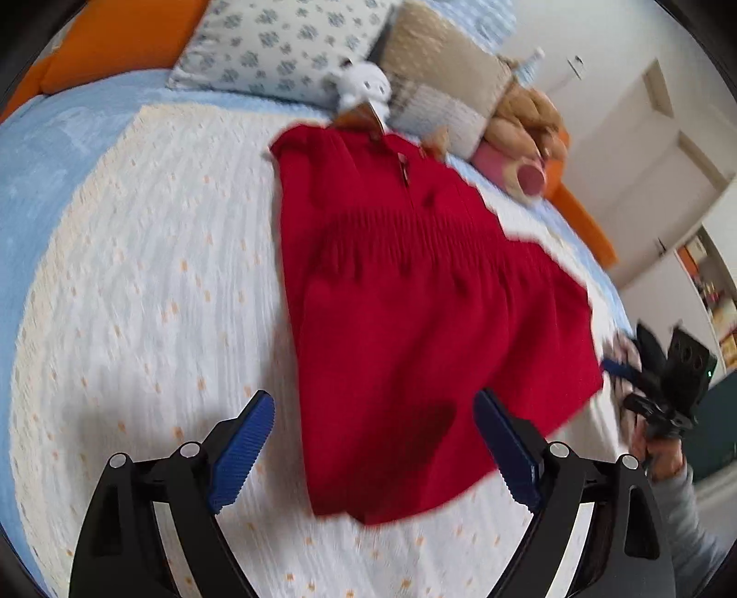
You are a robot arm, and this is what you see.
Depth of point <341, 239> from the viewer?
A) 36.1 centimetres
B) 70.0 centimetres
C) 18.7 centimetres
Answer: C)
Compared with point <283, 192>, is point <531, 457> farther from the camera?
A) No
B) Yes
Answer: A)
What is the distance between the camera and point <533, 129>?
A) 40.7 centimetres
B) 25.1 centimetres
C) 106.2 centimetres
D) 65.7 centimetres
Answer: D)
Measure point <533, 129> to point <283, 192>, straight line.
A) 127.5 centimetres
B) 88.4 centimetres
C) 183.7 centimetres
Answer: B)
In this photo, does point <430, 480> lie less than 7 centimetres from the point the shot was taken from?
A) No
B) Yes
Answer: A)
